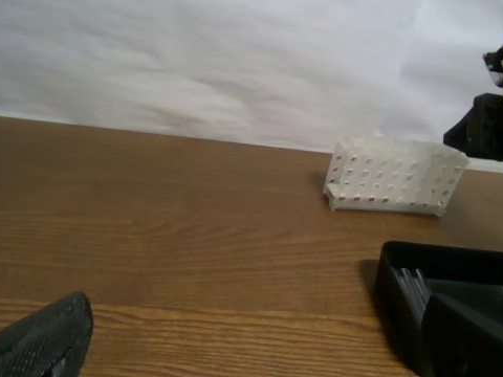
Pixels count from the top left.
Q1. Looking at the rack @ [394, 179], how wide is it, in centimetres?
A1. 10.2 centimetres.

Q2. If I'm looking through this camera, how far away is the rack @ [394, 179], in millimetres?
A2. 468 millimetres.

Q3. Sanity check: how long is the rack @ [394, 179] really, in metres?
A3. 0.185 metres.

